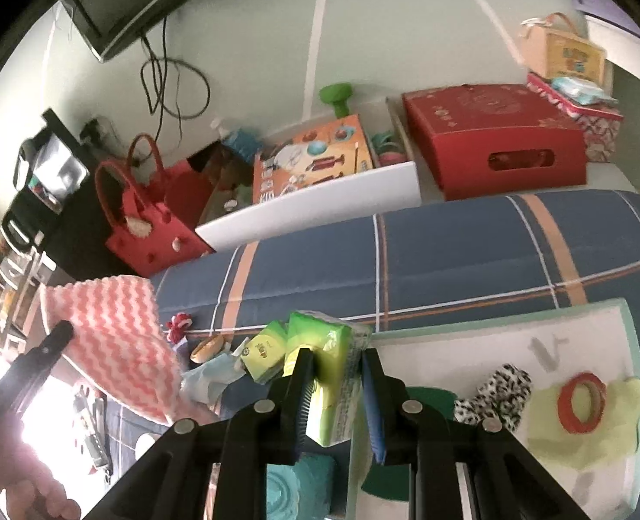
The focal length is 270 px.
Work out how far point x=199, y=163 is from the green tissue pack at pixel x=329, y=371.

22.5 in

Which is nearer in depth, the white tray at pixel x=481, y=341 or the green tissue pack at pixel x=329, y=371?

the green tissue pack

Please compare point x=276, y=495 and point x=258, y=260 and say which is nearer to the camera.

point x=276, y=495

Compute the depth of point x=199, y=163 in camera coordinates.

20.9 in

